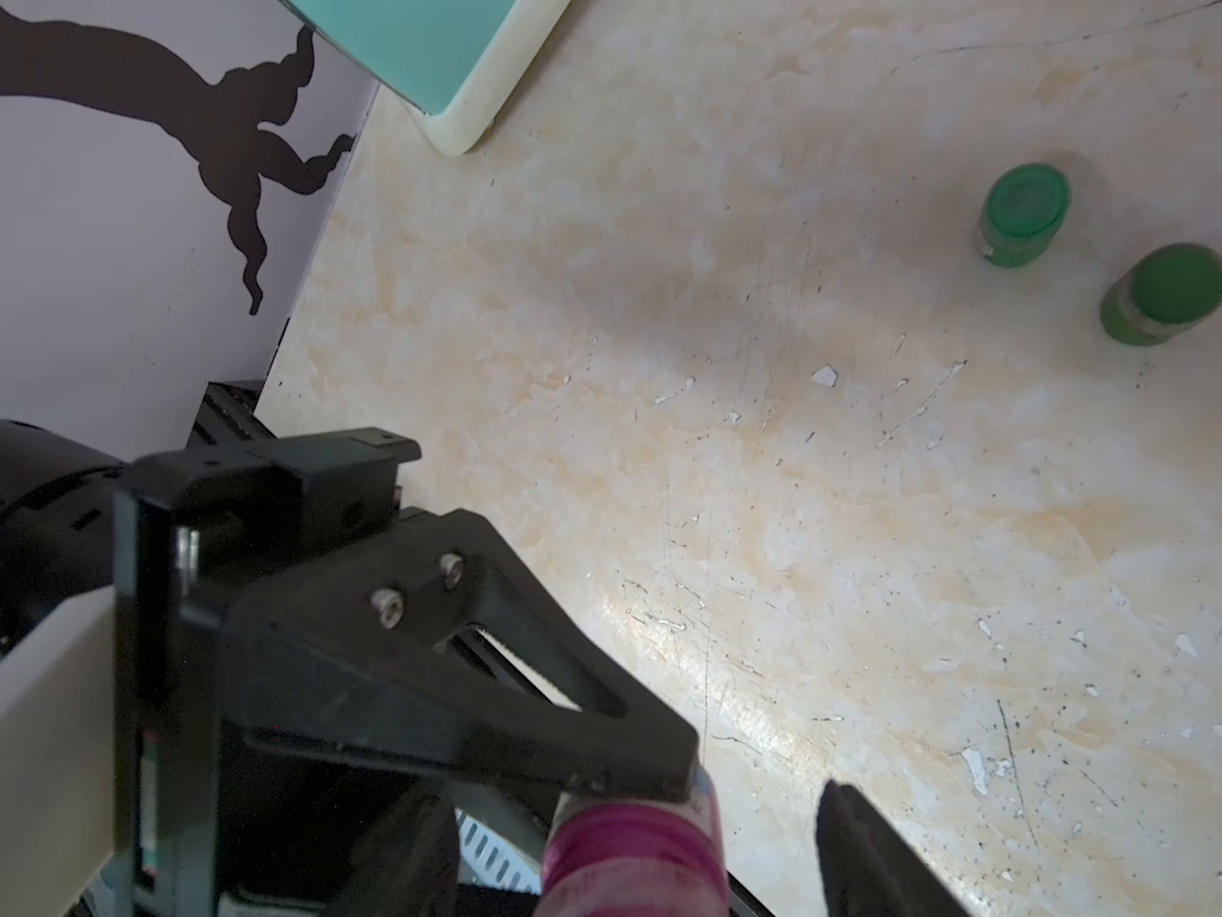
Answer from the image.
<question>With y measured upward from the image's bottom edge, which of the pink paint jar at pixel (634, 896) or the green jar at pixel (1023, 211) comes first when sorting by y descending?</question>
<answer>the green jar</answer>
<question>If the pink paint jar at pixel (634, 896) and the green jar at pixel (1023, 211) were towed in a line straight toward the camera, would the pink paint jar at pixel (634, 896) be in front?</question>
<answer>yes</answer>
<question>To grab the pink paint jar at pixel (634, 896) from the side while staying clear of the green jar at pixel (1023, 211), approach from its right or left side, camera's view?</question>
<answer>left</answer>
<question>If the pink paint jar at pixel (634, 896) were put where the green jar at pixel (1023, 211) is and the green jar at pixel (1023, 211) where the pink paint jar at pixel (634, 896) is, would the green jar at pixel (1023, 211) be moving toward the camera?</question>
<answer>yes</answer>
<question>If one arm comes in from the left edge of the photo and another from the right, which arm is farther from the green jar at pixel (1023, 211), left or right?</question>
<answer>left</answer>
